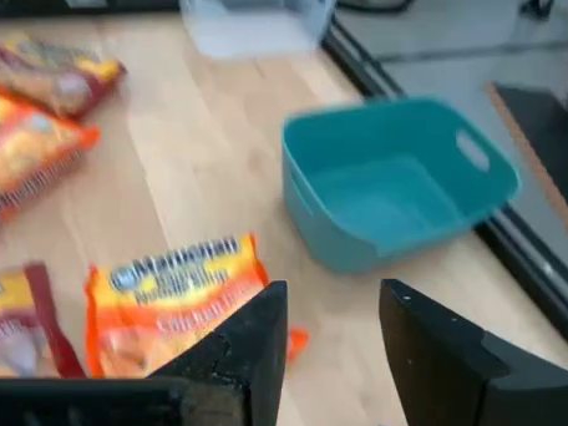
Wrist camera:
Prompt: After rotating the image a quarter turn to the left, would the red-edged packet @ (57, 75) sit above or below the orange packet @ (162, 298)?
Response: below

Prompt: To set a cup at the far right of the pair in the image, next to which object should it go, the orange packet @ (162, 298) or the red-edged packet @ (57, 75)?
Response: the orange packet

